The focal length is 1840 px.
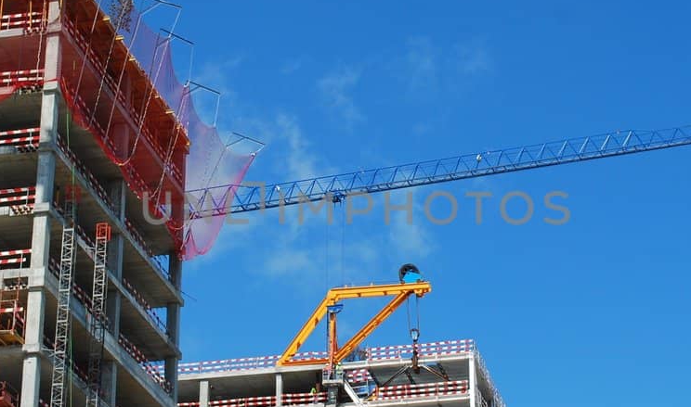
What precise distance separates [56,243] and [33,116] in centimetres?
583

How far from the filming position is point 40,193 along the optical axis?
75174 mm

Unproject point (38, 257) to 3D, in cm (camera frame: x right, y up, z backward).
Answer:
(-1239, -217, -7411)

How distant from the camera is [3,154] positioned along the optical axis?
76681 millimetres

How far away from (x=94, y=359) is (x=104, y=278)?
139 inches

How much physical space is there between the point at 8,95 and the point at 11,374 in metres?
12.2

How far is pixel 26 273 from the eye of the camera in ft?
242

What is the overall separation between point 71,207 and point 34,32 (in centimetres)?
763

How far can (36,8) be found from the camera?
261 ft

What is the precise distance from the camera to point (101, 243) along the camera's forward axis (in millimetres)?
79916

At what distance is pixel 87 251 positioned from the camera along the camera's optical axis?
258 feet

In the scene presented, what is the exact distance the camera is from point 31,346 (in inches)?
2844

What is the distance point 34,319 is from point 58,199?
757 centimetres

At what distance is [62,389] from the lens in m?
72.3

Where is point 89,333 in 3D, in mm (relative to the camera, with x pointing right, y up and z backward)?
(-10772, -5466, -77292)

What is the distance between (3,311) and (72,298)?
420cm

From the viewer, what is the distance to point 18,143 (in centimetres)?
7768

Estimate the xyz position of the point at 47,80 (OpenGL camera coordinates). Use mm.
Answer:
(-12570, 5210, -77549)
